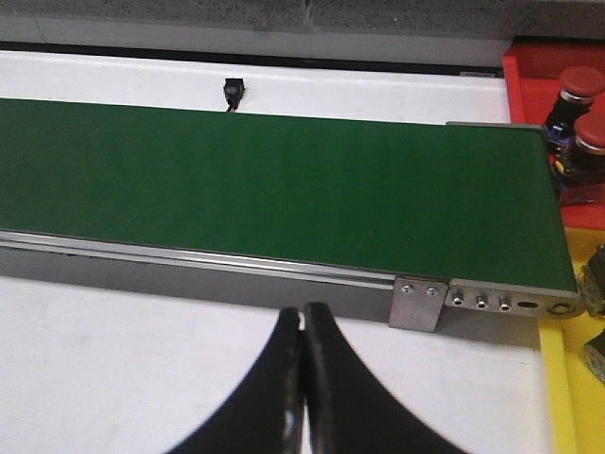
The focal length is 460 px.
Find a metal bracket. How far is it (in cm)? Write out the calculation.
Location: (419, 298)
Edge pixels: (393, 300), (441, 307)
Apparent span = √((441 − 393)² + (307 − 300)²) = 49 px
Actual span ≈ 3.1 cm
Depth = focal length × actual span / apparent span = 460 × 3.1 / 49 = 29.1 cm
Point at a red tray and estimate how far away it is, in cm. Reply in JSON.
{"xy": [534, 66], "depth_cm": 50.6}
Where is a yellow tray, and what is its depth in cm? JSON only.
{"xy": [577, 392], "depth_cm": 30.8}
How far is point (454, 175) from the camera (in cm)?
34.7
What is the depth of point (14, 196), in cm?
36.2
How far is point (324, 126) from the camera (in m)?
0.392
